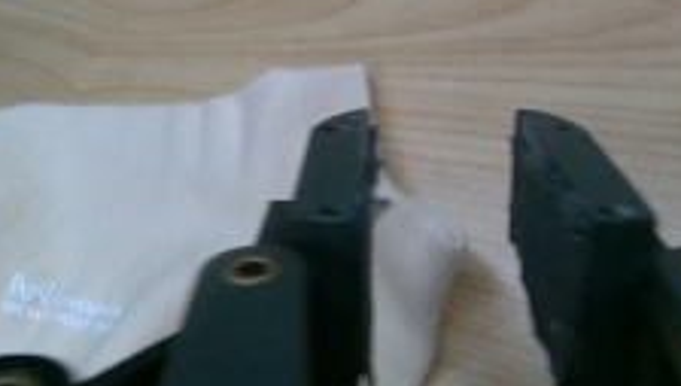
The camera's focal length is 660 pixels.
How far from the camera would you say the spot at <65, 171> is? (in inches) 8.1 in
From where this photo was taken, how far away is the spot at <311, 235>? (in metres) 0.075 m
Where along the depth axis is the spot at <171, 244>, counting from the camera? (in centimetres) 17.6 cm
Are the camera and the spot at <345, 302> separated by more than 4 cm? yes
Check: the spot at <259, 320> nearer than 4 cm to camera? no
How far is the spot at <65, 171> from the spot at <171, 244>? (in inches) 2.1 in
